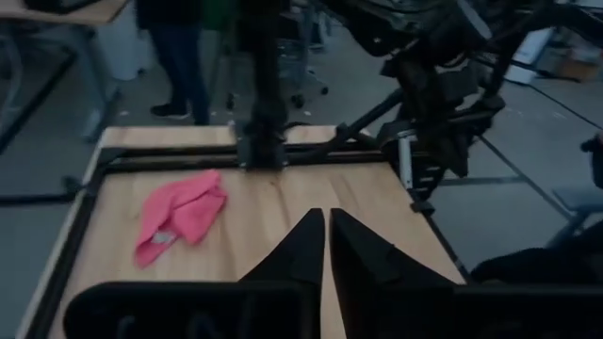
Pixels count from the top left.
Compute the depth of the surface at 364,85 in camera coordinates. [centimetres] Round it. 335
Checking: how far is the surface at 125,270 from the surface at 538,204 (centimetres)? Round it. 259
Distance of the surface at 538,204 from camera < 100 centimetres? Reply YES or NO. NO
